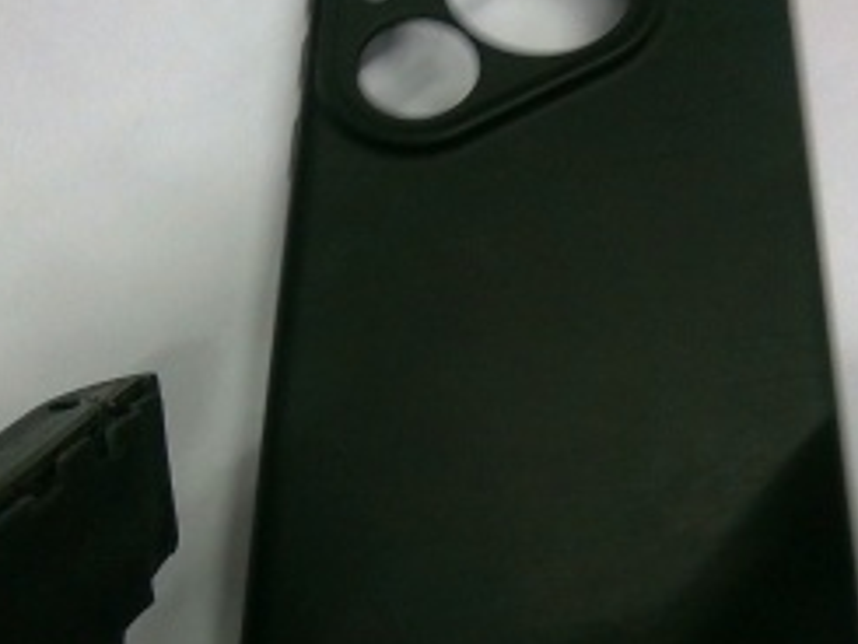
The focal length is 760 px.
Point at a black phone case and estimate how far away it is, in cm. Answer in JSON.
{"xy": [551, 614], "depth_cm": 9.0}
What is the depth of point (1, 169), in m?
0.115
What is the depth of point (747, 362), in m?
0.100
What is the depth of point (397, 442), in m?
0.095
